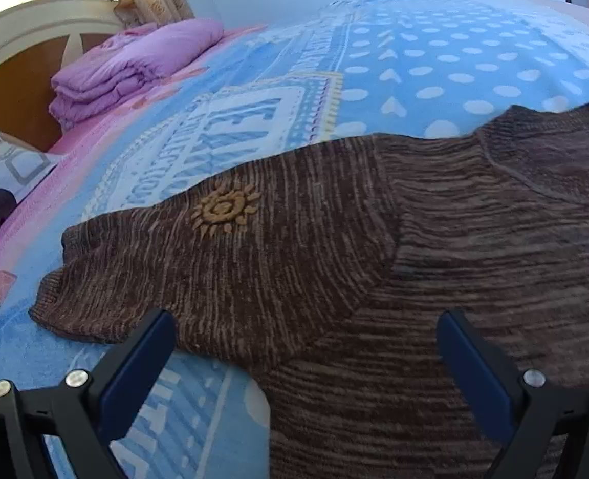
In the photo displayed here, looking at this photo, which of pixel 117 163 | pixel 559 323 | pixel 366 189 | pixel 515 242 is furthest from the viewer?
pixel 117 163

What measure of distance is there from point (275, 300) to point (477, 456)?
4.79 inches

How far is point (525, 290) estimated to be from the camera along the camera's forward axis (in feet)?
0.398

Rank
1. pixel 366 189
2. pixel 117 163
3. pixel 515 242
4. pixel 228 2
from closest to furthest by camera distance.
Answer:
pixel 515 242
pixel 366 189
pixel 117 163
pixel 228 2

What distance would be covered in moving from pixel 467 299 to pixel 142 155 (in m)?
0.396

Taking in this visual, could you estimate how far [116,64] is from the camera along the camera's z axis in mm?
665

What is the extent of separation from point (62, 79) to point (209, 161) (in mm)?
868

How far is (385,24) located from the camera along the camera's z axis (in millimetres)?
489

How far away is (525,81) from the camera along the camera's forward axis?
9.66 inches

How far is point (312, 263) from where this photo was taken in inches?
6.68

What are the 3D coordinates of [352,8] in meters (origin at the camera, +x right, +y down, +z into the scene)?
(0.172, -0.692, 0.746)

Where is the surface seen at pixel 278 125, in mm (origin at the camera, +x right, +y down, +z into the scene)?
(-16, -114, 300)

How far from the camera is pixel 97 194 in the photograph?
1.110ft

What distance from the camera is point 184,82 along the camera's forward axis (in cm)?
57.7

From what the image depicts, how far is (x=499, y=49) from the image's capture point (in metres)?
0.312

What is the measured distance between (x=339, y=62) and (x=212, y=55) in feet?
1.662

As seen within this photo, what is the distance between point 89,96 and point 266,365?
0.956m

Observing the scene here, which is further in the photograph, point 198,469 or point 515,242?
point 515,242

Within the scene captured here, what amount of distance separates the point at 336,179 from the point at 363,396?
0.464 ft

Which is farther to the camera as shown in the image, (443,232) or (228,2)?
(228,2)

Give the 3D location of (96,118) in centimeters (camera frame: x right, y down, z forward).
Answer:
(-56.5, -33.4, 71.1)

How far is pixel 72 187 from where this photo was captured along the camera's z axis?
1.278 ft
